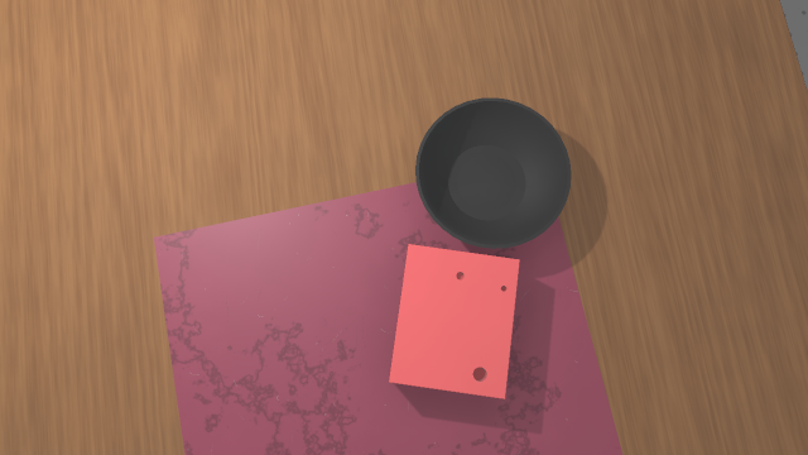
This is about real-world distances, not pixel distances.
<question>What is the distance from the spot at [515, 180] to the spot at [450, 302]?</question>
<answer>13.6 centimetres.</answer>
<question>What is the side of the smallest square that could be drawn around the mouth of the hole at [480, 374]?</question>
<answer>1.1 centimetres.</answer>
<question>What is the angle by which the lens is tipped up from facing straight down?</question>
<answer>10 degrees.</answer>
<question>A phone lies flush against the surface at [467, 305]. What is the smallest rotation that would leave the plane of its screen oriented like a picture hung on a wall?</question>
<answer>90 degrees.</answer>
